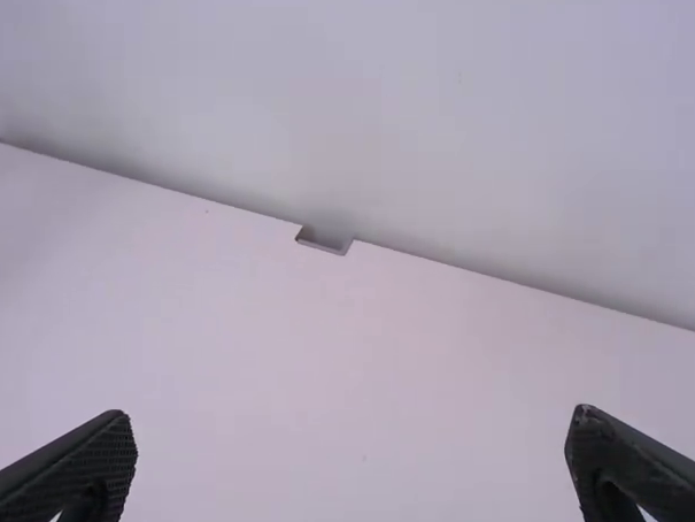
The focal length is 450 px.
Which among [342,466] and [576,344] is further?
[576,344]

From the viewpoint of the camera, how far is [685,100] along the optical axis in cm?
34.4

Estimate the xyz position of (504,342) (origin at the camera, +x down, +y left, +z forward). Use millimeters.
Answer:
(79, -153, 438)

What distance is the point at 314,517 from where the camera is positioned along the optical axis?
1.064ft

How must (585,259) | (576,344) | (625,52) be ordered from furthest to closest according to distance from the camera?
(585,259) → (576,344) → (625,52)

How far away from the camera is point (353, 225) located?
1.816 ft

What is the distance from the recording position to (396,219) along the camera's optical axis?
52.3cm

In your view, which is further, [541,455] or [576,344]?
[576,344]

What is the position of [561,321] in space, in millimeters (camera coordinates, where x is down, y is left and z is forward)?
(62, -218, 459)

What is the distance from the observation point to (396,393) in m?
0.40

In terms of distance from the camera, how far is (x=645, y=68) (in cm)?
34.0

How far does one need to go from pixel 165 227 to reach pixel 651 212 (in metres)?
0.52

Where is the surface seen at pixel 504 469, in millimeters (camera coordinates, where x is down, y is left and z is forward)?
(165, -124, 352)

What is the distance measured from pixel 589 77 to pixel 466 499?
342 mm

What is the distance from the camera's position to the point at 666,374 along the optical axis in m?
0.42

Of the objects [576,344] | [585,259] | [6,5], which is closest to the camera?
[576,344]

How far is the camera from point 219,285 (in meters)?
0.48

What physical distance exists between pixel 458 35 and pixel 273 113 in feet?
0.68

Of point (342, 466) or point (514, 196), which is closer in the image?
point (342, 466)

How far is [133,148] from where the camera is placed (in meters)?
0.61

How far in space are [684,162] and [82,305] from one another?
573 millimetres

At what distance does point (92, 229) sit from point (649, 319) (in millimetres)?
646

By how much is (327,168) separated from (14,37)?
16.69 inches
